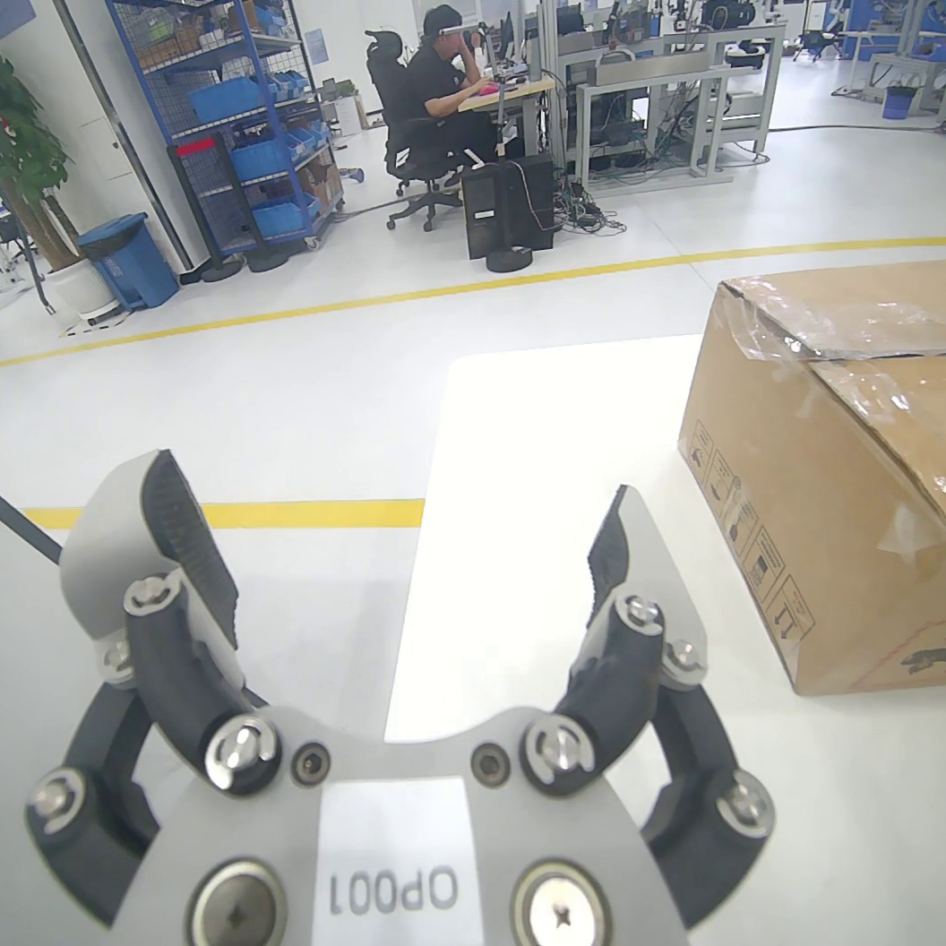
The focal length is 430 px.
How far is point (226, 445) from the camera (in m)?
1.642
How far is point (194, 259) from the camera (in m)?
3.159
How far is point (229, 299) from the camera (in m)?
2.788
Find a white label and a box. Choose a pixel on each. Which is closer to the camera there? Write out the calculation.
White label: pixel (395, 846), depth ≈ 5.2 cm
Box: pixel (849, 428), depth ≈ 19.3 cm
Comparison: 5.2 < 19.3
Answer: white label
